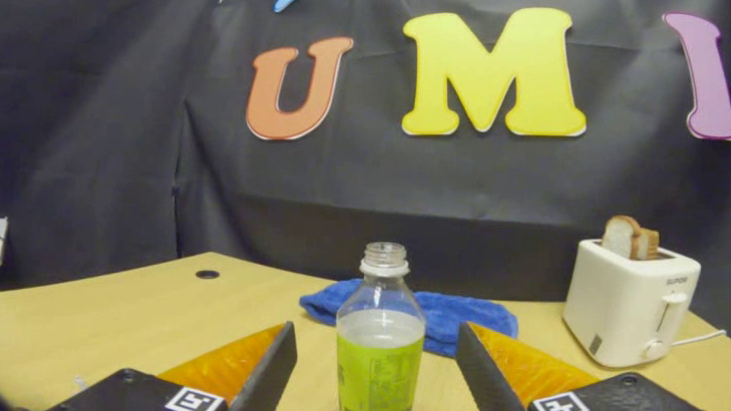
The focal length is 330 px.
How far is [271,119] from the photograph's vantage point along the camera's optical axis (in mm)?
847

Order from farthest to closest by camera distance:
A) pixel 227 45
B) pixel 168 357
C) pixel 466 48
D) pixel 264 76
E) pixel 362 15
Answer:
pixel 227 45 → pixel 264 76 → pixel 362 15 → pixel 466 48 → pixel 168 357

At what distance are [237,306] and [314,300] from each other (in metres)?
0.160

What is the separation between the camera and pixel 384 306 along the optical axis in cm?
19.9

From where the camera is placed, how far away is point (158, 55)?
0.927 meters

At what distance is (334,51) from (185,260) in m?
0.734

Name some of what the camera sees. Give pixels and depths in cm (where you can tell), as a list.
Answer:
- water bottle (380, 361)
- white toaster (626, 300): 26.5 cm
- blue towel (470, 311): 46.2 cm

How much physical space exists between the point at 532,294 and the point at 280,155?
2.294ft

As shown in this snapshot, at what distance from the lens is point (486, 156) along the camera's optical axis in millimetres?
555

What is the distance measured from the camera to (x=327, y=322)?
45.0 cm

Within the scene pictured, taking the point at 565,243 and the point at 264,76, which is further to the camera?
the point at 264,76

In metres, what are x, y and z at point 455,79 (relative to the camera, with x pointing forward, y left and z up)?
(0.581, -0.179, 0.284)

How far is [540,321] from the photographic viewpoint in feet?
1.507

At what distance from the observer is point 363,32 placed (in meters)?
0.706

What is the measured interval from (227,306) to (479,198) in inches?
19.75

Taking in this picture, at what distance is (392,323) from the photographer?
192mm

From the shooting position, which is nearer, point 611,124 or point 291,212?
point 611,124

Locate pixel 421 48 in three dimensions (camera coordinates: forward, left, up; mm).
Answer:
(618, -119, 387)
